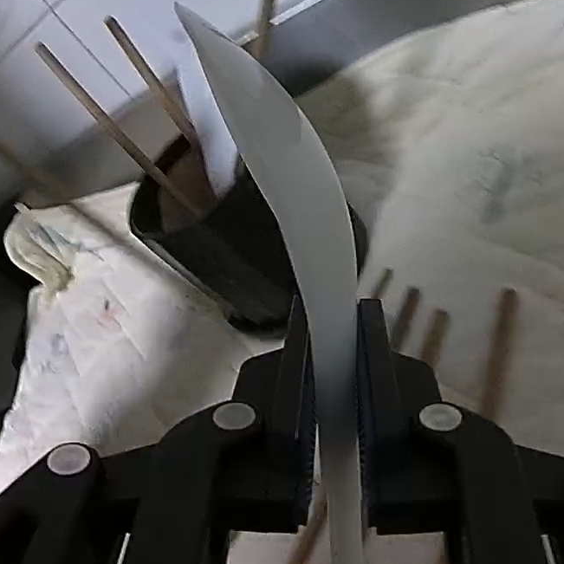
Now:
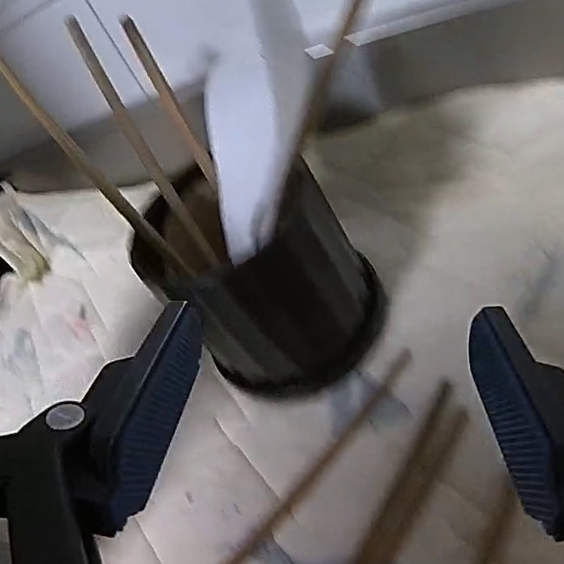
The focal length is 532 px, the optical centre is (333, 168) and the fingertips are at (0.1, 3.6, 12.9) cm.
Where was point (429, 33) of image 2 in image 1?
out of view
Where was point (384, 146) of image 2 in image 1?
[345, 98]
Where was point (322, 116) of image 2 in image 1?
[286, 82]
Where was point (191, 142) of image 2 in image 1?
[179, 119]
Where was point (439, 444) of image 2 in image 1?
[418, 347]
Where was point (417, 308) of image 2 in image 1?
[392, 232]
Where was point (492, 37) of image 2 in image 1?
out of view
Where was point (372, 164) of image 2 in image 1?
[337, 116]
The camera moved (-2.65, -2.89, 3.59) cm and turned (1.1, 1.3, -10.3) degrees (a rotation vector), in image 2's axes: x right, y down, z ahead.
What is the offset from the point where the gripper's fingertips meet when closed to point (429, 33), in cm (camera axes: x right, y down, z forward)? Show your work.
Match in image 1: out of view, so can't triangulate
Estimated depth ≈ 32.3 cm
Right of the camera ≈ 6.0 cm
Down from the camera ≈ -8.5 cm
From the fingertips = (right, down, depth) - fingertips = (6.0, -8.5, 32.3) - (0.1, 3.6, 12.9) = (5.9, -12.1, 19.4) cm
Between the fingers? no
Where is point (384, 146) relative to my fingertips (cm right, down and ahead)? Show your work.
Match in image 1: (345, 98)
Lens distortion: small
Without the rotation = (345, 98) rotated by (-1.1, -1.3, 10.3) degrees = (344, 111)
Disparity in x = 344 - 384 = -40 px
Pixels from centre = 344 - 333 = 11 px
Depth = (focal length × move right - pixels from centre × move ahead) / disparity = (532 × (-2.65) - 11 × 3.59) / (-40) = (-1409.8 - 39.49) / (-40) = -1449.29 / (-40) = 36.2 cm
Right of the camera = (x - centre x) × depth / focal length = (384 - 333) × 36.2 / 532 = 3.5 cm
Down from the camera = (y - centre y) × depth / focal length = (146 - 168) × 36.2 / 532 = -1.5 cm
From the fingertips = (right, down, depth) - fingertips = (3.5, -1.5, 36.2) - (0.1, 3.6, 12.9) = (3.4, -5.1, 23.3) cm
Between the fingers? no
